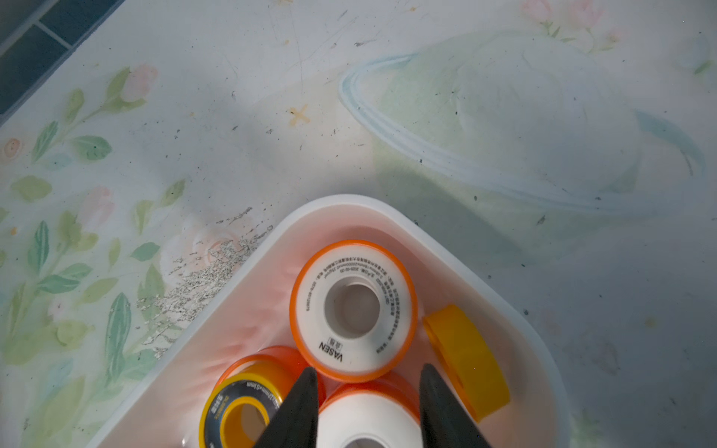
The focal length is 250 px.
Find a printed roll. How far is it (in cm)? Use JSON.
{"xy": [364, 349], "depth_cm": 13.3}
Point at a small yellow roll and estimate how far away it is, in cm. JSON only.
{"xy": [461, 349], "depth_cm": 12.7}
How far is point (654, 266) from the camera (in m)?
0.169
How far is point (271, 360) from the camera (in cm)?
15.7
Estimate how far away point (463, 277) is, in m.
0.128
